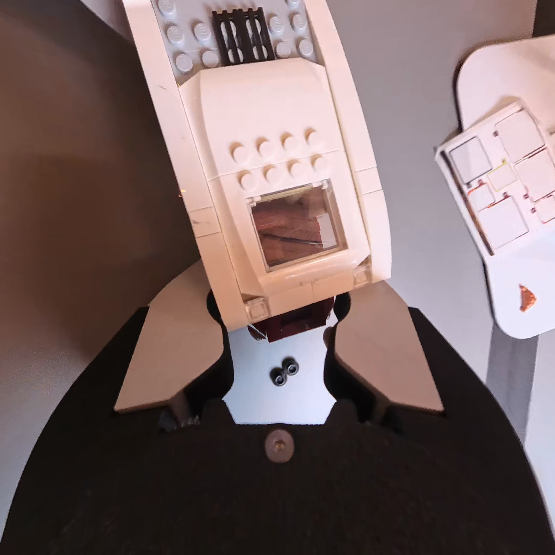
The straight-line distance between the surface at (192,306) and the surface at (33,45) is 7.2 inches.
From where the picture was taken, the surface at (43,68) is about 5.5 inches away.
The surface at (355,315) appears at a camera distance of 3.4 inches.
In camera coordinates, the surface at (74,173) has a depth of 5.8 inches.
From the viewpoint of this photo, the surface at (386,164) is 7.0 inches away.
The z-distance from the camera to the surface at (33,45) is 5.4 inches.
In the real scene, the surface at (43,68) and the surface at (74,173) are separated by 2.3 inches, point to point.
